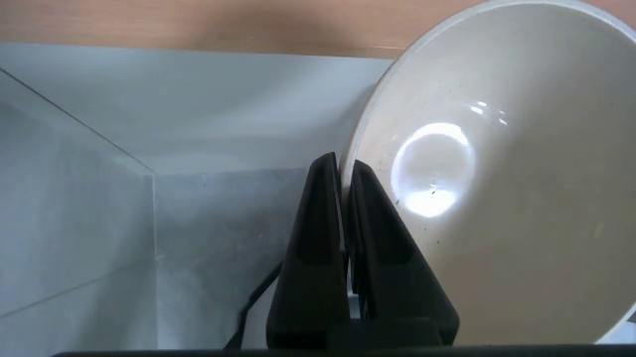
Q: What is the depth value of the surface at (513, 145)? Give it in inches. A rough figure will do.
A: 7 in.
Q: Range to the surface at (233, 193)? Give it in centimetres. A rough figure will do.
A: 91 cm.
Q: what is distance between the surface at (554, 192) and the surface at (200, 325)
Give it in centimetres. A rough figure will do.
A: 94 cm.
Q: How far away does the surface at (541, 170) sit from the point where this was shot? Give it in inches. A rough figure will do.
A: 6 in.
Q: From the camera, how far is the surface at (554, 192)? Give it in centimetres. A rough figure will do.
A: 16 cm.
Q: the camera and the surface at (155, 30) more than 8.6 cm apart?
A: Yes.
